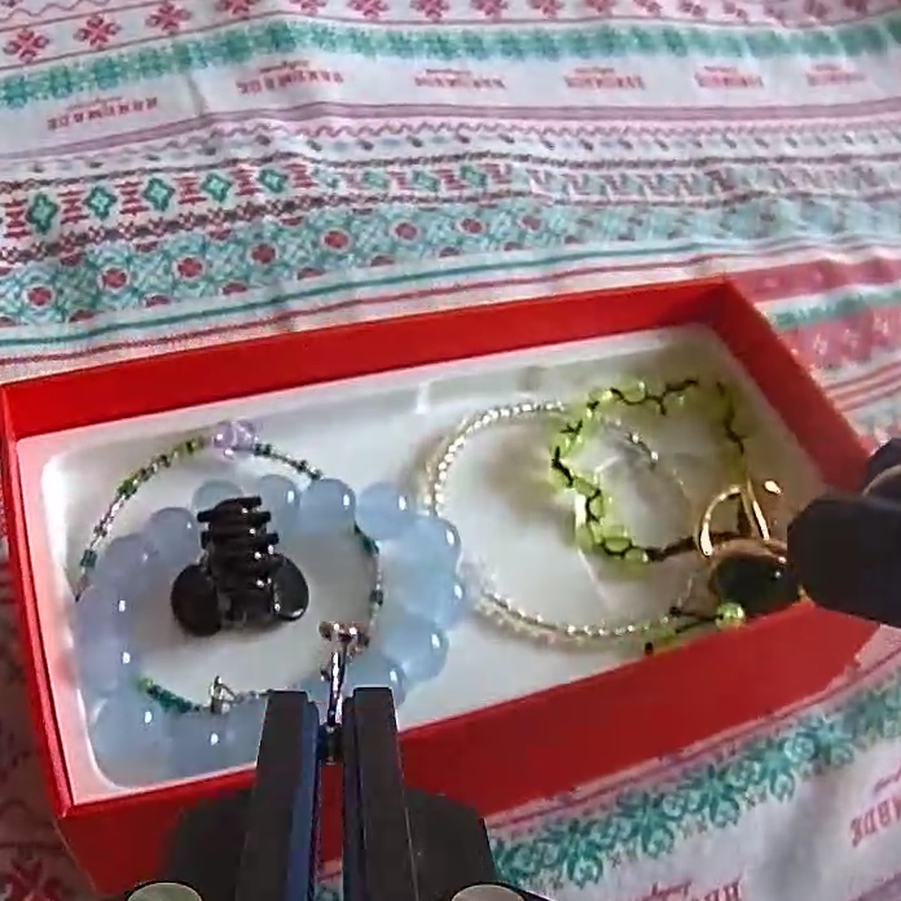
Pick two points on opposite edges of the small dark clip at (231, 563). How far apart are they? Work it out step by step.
Actual span ≈ 2.3 cm
Edge pixels: (218, 504), (247, 628)
Apparent span = √((247 − 218)² + (628 − 504)²) = 127 px
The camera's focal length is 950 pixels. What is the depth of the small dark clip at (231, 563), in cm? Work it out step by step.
Distance from the camera = focal length × actual span / apparent span = 950 × 2.3 / 127 = 17.2 cm
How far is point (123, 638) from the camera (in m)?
0.16
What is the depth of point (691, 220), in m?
0.32
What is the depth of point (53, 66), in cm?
33.6
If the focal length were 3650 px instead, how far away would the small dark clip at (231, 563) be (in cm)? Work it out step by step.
Distance from the camera = focal length × actual span / apparent span = 3650 × 2.3 / 127 = 66.1 cm
